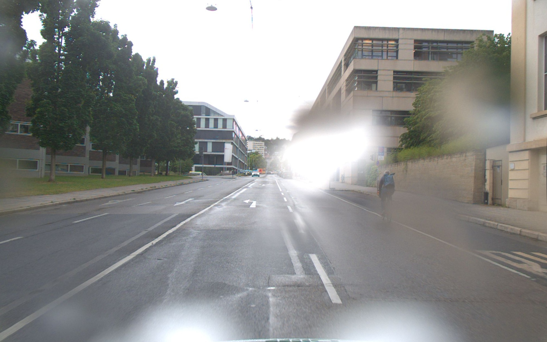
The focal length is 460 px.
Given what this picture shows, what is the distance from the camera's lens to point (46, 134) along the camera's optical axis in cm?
3290

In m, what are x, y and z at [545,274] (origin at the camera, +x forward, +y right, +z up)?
(7.38, 4.29, -1.62)

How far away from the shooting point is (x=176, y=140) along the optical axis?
6660cm

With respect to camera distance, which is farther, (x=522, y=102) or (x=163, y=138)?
(x=163, y=138)

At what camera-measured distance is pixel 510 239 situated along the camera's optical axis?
37.4 ft

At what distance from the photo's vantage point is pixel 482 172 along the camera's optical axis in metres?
23.0

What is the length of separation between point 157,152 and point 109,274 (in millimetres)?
59803

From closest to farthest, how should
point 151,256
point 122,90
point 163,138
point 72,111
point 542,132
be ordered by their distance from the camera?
point 151,256 → point 542,132 → point 72,111 → point 122,90 → point 163,138

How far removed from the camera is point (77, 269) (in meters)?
7.19

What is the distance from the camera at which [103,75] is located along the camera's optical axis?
44.8 metres

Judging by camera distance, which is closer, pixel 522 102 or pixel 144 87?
pixel 522 102

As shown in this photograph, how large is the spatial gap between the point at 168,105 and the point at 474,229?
5699 centimetres

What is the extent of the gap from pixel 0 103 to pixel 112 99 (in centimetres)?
1948

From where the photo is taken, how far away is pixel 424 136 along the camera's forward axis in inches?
1451

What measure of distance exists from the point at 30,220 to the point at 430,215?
14.1 m

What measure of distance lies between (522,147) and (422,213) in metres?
5.14

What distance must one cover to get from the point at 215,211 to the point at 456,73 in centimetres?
2080

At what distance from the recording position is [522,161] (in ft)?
64.6

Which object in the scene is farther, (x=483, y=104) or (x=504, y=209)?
(x=483, y=104)

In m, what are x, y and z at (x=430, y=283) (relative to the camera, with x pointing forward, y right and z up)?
(6.36, 2.11, -1.52)

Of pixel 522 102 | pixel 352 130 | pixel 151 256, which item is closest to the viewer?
pixel 151 256

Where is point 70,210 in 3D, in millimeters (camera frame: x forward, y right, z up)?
(17267, -7791, -1519)

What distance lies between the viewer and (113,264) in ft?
24.4
